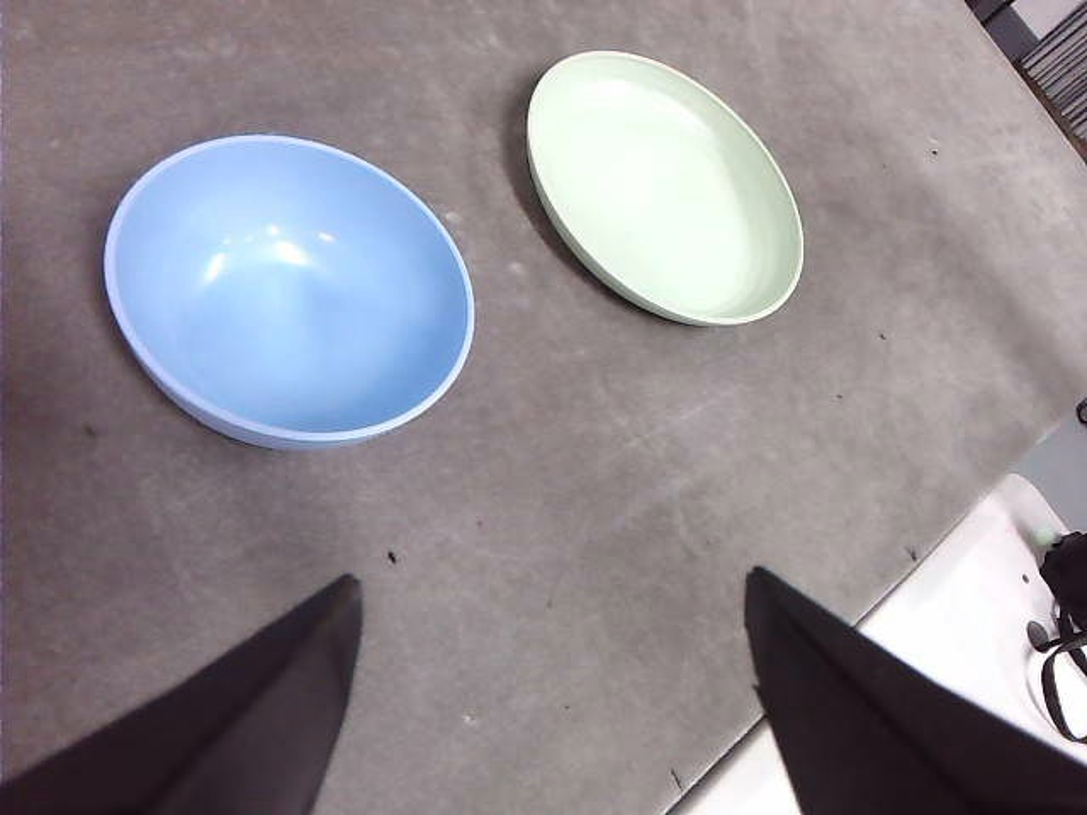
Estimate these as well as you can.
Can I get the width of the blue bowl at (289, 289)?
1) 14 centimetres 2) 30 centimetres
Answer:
1) 14 centimetres
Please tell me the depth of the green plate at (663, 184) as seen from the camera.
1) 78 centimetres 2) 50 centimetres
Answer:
2) 50 centimetres
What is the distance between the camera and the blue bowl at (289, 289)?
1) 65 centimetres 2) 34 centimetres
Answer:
2) 34 centimetres
